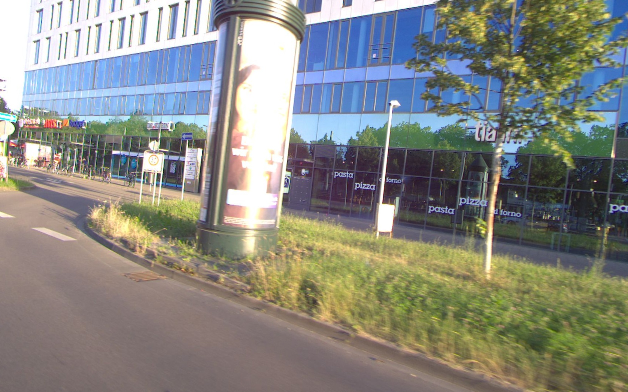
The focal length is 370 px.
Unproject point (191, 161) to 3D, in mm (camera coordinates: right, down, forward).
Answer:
(-8726, -2363, 26333)

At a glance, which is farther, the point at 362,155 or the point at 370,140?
the point at 362,155

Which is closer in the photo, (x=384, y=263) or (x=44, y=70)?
(x=384, y=263)

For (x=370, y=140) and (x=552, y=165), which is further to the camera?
(x=552, y=165)

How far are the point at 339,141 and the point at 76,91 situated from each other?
31357mm

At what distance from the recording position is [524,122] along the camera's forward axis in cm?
653

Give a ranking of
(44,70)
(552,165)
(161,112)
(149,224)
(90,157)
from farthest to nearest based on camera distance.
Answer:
(44,70) > (90,157) > (161,112) > (552,165) > (149,224)

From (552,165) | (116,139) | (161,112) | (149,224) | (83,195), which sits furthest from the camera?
(116,139)

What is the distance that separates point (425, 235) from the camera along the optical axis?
15.7 m

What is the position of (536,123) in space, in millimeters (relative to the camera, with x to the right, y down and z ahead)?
(3811, -1188, 6366)

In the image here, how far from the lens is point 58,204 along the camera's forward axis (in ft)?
39.8

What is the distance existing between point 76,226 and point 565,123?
10.1m

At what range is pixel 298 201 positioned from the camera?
2196 cm

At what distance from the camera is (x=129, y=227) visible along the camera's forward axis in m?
7.58

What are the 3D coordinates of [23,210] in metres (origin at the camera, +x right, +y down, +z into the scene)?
(-7.87, 0.38, 9.89)

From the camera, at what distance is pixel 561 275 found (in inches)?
360

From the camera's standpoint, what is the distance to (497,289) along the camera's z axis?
6360 millimetres

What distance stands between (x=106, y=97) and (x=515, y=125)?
119 feet

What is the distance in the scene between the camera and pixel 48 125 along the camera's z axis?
39434mm

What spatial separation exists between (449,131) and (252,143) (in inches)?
534

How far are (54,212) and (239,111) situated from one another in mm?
7348

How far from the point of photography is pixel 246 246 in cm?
628

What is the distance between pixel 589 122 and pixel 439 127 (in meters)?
12.1
